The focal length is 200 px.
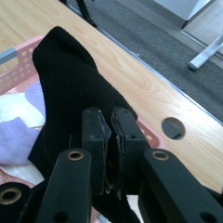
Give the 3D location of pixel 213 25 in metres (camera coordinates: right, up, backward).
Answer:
(0.770, 0.658, -1.640)

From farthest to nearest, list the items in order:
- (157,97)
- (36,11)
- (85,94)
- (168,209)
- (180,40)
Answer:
(180,40), (36,11), (157,97), (85,94), (168,209)

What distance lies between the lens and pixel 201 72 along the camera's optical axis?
1.393m

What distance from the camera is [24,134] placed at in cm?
33.2

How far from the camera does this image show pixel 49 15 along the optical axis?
19.87 inches

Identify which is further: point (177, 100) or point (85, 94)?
point (177, 100)

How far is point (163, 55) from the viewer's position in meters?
1.405

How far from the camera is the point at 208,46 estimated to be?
1.469 m

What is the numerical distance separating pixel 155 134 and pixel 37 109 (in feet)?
0.705

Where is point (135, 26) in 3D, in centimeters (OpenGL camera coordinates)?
(16.8, 61.9, -149.6)

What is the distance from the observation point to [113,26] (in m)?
1.454

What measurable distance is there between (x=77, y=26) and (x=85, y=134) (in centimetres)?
48.7

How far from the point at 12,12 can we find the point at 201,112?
0.507 m

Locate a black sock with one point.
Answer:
(70,79)

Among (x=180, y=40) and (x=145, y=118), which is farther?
(x=180, y=40)

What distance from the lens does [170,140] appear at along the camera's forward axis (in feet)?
1.330

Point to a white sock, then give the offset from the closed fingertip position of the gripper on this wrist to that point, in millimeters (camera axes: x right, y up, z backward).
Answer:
[2, 109], offset (-196, 11, -239)

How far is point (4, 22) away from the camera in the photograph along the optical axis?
46.1cm

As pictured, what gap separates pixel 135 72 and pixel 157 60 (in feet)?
3.159
